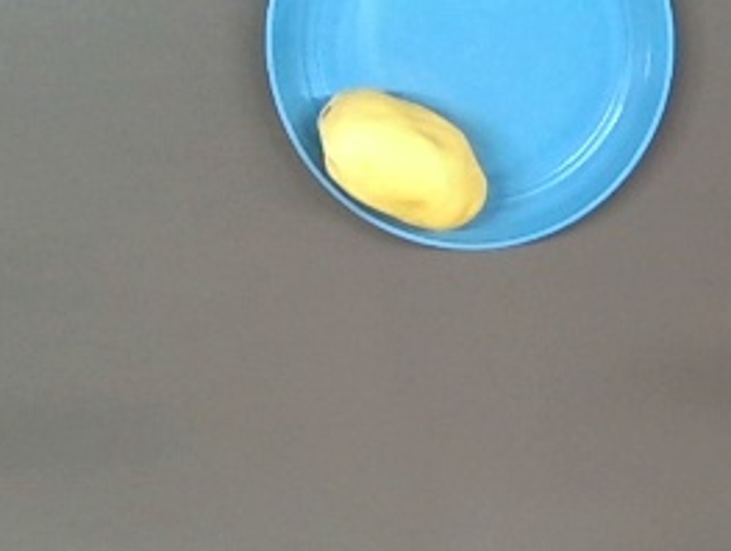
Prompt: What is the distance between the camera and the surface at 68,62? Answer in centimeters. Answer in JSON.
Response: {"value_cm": 58}

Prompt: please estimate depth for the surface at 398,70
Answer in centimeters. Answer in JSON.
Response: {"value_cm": 55}

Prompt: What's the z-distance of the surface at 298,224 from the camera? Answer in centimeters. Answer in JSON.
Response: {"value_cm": 59}

